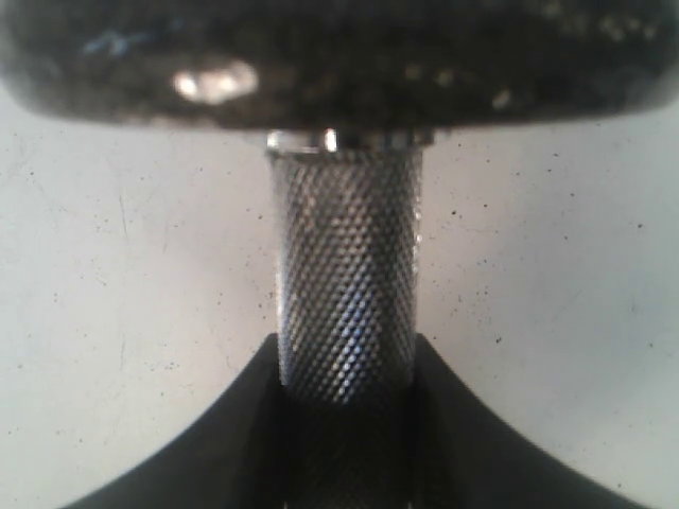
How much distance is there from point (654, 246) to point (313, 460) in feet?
0.45

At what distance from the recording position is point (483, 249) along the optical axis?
169 mm

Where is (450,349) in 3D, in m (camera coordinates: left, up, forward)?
(-0.036, -0.038, 0.168)

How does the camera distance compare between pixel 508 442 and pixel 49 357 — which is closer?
pixel 508 442

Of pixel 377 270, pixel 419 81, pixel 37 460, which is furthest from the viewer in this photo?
pixel 37 460

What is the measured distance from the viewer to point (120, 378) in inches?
6.53

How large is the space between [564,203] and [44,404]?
177 mm

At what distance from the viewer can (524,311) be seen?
16.9 centimetres

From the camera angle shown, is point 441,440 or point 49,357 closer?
point 441,440

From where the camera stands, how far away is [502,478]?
0.07 meters

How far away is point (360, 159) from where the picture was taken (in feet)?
0.25

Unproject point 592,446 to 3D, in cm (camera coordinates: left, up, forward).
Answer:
(-8.1, -6.8, 16.7)

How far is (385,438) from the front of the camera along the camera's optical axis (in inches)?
3.51

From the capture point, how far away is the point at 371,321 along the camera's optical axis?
84mm

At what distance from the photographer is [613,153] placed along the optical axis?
17.1 cm

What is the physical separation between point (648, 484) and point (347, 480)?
130 millimetres

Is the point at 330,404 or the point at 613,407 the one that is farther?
the point at 613,407

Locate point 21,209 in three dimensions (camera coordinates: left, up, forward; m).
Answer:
(0.099, 0.007, 0.166)

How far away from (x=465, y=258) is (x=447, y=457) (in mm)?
104

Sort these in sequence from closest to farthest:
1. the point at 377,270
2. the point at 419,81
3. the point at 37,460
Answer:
the point at 419,81
the point at 377,270
the point at 37,460

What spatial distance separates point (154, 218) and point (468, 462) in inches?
5.05

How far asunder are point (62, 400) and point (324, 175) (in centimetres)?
13.6

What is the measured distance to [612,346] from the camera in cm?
16.8
